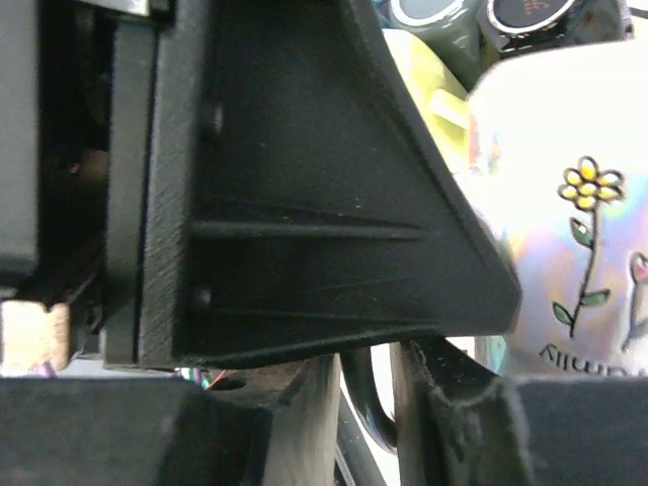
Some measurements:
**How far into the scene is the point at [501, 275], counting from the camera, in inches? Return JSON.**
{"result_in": 3.8}

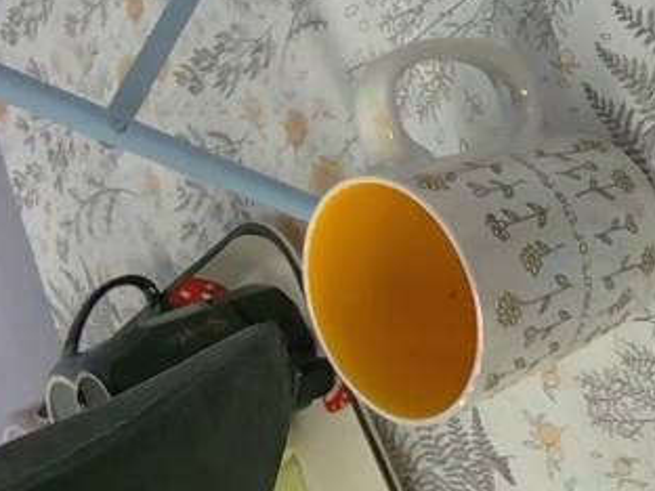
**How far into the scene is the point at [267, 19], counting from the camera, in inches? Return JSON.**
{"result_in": 20.7}

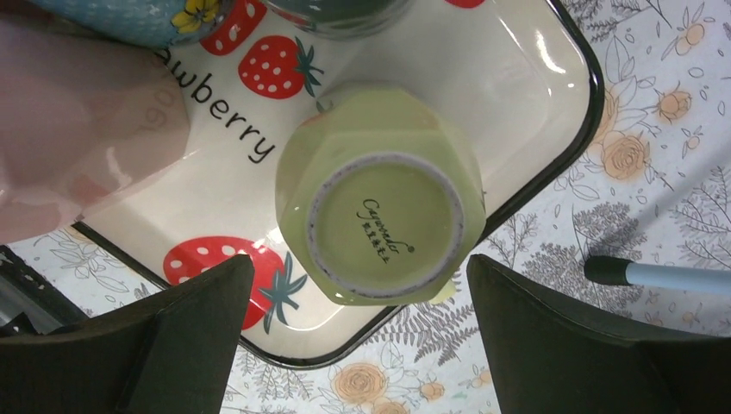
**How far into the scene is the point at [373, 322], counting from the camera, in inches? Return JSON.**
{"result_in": 9.4}

